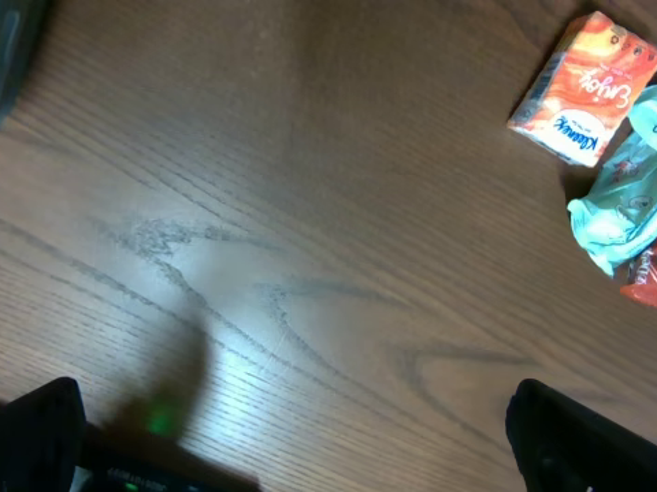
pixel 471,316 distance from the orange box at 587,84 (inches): 6.6
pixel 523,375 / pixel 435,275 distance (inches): 4.5
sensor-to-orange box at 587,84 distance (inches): 10.5
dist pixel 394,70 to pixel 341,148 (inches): 2.3
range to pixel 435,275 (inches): 12.8
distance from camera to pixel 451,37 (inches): 11.0
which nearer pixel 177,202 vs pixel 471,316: pixel 177,202
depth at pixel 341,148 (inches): 11.5
